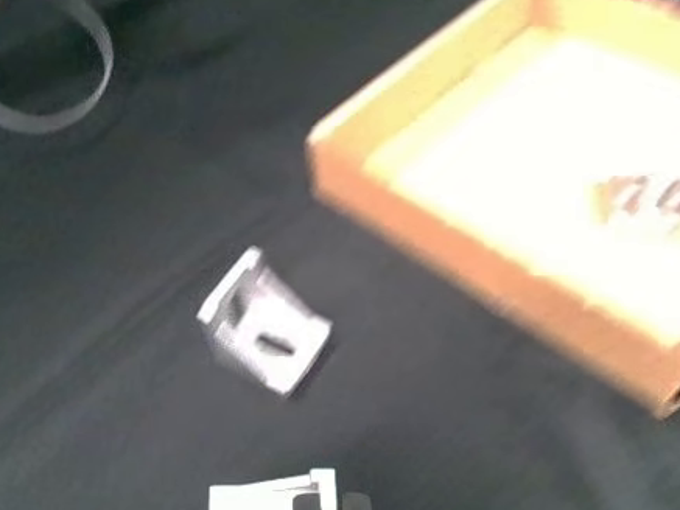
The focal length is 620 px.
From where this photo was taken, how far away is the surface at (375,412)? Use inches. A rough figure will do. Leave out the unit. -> 10
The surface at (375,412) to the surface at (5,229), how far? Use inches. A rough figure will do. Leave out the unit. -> 9
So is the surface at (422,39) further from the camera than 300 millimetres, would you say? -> Yep
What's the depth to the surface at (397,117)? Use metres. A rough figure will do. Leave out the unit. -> 0.36
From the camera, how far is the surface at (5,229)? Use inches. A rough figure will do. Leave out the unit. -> 13
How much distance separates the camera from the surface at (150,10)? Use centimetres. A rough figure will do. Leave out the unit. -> 47
